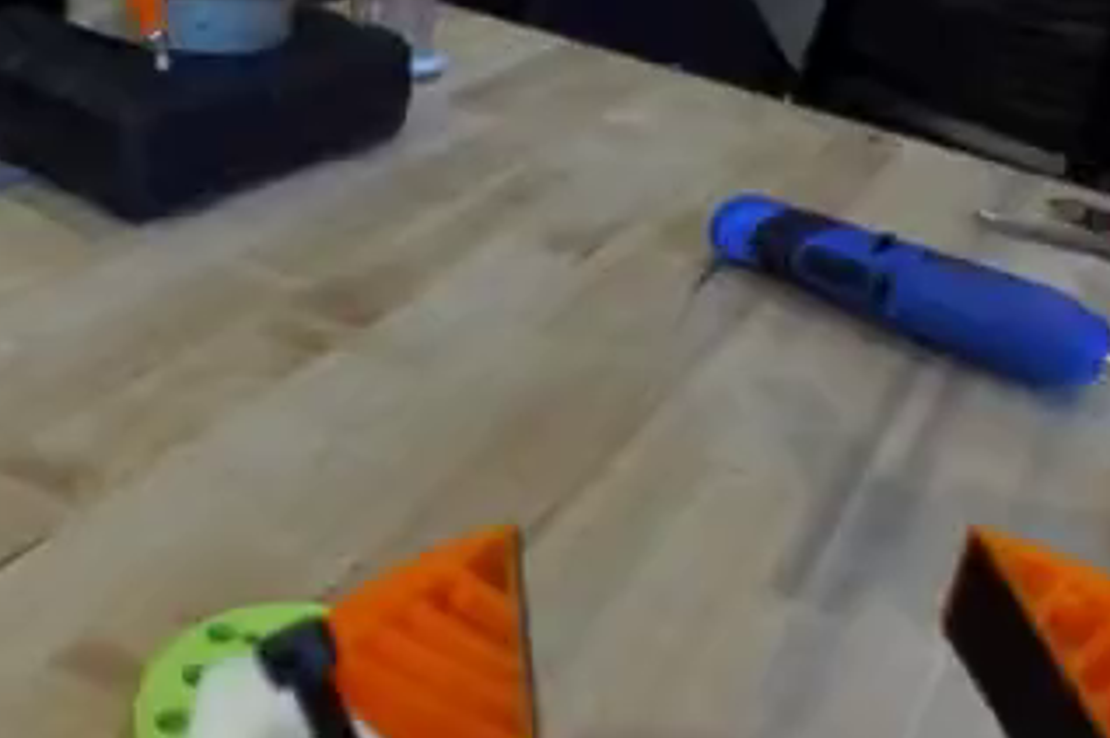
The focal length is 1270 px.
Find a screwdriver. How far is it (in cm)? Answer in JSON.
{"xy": [905, 288], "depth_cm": 63.3}
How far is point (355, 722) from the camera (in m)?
0.124
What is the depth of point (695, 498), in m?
0.511
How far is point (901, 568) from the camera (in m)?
0.488
